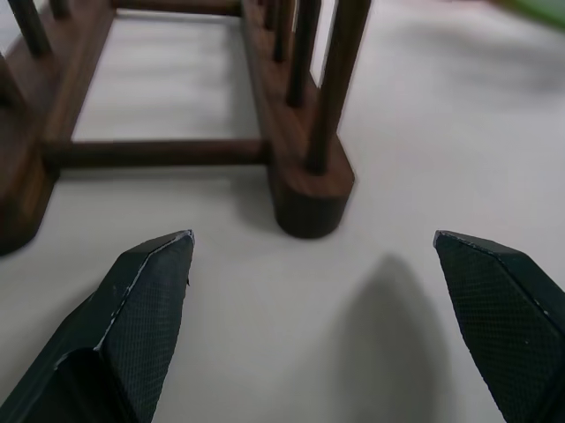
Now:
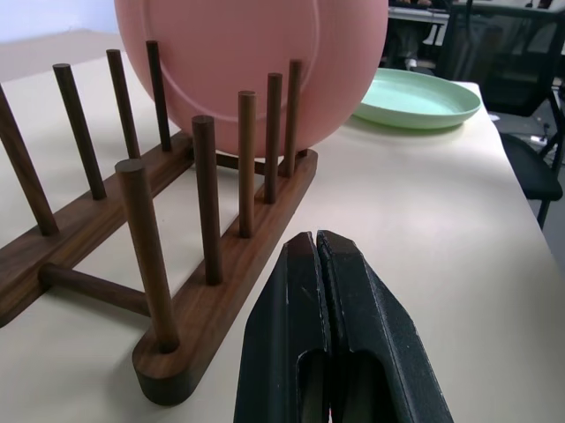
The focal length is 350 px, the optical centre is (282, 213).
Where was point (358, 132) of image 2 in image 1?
[529, 24]
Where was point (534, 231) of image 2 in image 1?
out of view
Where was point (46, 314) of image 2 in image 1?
[157, 87]
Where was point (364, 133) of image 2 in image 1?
[536, 26]
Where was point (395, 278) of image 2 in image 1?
[541, 167]
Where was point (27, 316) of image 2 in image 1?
[141, 85]
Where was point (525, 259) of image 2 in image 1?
out of view
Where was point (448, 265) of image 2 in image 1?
out of view
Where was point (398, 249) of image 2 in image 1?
[553, 142]
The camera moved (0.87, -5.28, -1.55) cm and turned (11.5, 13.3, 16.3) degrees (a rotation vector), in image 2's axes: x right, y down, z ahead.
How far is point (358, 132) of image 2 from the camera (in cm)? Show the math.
In image 1: (529, 24)
Lens distortion: too large to triangulate
Depth by eye ~ 38.3 cm
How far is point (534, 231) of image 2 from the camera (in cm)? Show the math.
In image 1: out of view, so can't triangulate
Depth by eye ~ 25.3 cm
